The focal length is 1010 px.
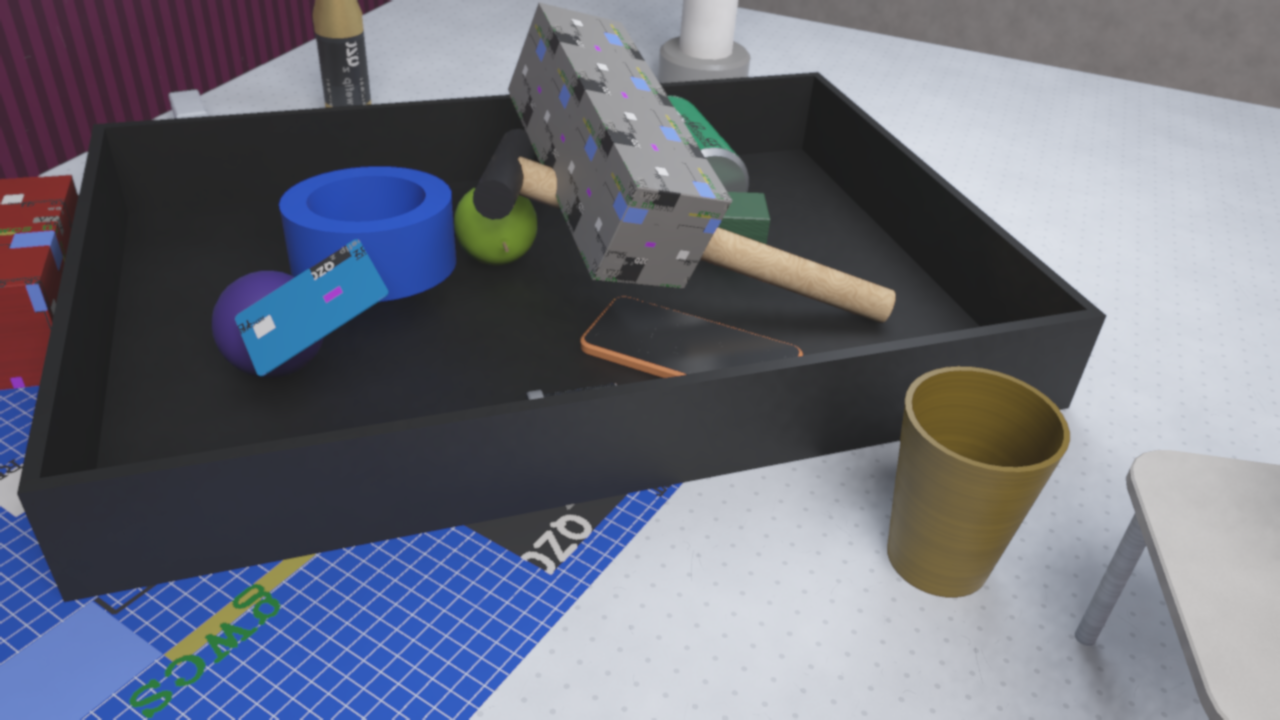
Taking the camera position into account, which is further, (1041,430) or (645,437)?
(645,437)

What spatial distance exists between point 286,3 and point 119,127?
587mm

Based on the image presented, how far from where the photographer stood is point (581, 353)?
684mm

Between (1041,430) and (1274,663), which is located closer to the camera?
(1274,663)

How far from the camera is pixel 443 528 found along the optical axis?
21.80 inches

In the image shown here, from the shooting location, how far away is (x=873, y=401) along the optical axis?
0.605 m

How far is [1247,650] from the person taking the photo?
0.373 m

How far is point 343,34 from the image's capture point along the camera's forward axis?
90.4cm

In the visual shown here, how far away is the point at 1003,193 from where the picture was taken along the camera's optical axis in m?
0.918

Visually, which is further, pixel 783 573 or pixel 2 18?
pixel 2 18

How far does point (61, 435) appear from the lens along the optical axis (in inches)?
20.12

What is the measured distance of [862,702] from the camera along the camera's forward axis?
1.583 feet

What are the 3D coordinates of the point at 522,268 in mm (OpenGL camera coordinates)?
(-88, 69, -764)

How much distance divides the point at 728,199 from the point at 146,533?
0.369 m

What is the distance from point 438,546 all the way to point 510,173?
24.9cm

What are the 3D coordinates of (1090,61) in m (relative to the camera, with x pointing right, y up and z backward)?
(1.323, 0.877, -2.981)

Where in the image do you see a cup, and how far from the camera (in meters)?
(960, 494), 0.483 meters

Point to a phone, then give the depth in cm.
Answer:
[674,341], 68.7 cm

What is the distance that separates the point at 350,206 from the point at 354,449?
0.256 metres
